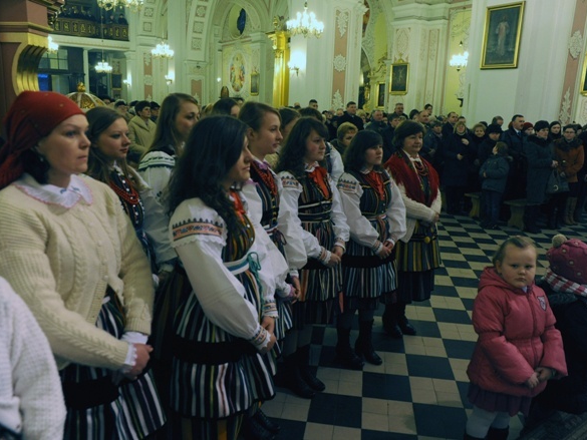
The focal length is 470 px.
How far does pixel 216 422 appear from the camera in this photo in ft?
6.23

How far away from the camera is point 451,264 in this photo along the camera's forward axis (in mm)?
5955

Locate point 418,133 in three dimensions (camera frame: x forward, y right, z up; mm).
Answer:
(3608, 977, 672)

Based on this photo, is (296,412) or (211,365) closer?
(211,365)

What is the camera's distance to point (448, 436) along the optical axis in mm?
2742

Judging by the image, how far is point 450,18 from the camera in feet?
48.7

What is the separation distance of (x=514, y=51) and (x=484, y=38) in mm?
742

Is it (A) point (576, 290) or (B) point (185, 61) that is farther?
(B) point (185, 61)

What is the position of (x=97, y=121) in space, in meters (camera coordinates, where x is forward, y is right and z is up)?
(2.27, -0.94, 0.47)

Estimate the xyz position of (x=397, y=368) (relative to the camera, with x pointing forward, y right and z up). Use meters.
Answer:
(3.47, 0.78, -1.11)

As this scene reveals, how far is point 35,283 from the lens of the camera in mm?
1413

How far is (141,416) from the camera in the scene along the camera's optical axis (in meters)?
1.74

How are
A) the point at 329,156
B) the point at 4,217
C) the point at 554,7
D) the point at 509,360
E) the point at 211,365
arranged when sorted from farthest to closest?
the point at 554,7
the point at 329,156
the point at 509,360
the point at 211,365
the point at 4,217

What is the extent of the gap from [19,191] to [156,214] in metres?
1.02

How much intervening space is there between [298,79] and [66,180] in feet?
37.0

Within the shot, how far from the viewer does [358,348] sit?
3.63m

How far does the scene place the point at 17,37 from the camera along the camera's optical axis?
3.51 metres

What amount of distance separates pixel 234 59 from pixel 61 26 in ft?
31.9

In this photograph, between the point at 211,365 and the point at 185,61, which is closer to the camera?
the point at 211,365

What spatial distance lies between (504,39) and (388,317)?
25.4ft

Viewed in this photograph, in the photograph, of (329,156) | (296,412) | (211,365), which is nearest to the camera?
(211,365)

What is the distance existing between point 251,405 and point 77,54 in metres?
30.6

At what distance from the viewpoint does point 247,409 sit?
6.33 ft
